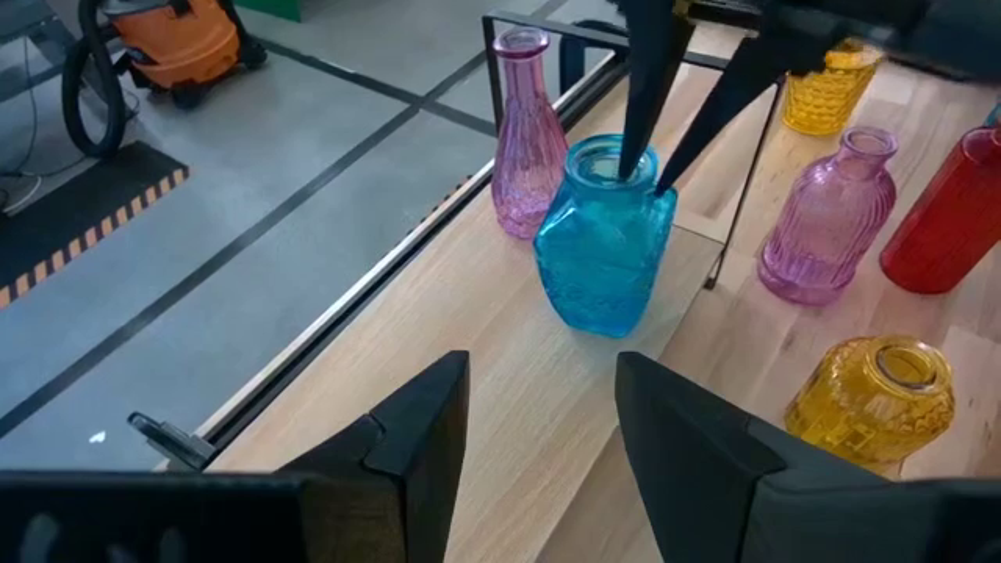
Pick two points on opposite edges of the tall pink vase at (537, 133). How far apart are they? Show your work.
True span ≈ 4.7 cm
Edge pixels: (497, 133), (564, 134)
Span in pixels = √((564 - 497)² + (134 - 133)²) = 67 px
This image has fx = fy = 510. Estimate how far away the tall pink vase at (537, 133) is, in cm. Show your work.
Depth = focal length × true span / span in pixels = 510 × 4.7 / 67 = 35.8 cm
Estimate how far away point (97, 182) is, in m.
2.093
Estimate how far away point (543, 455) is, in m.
0.293
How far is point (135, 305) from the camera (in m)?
1.637
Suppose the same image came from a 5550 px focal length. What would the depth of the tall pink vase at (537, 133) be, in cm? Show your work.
Depth = focal length × true span / span in pixels = 5550 × 4.7 / 67 = 389.3 cm
